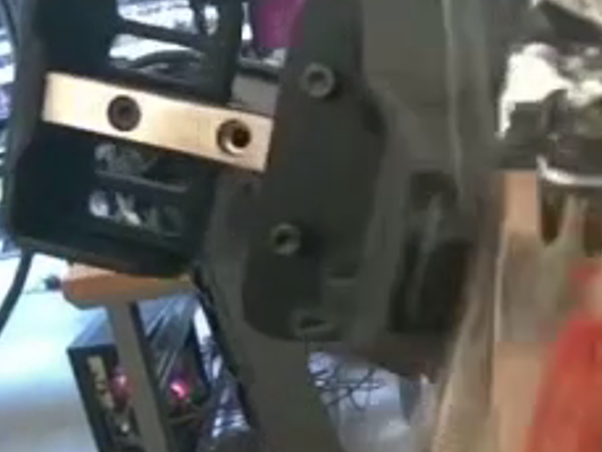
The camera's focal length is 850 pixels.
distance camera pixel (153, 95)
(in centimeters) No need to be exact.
15 cm
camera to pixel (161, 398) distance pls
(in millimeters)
1901 mm
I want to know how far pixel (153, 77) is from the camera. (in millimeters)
158 mm
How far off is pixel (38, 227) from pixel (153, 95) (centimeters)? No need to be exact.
3 cm
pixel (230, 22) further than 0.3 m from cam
no
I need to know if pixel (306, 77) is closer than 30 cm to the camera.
yes
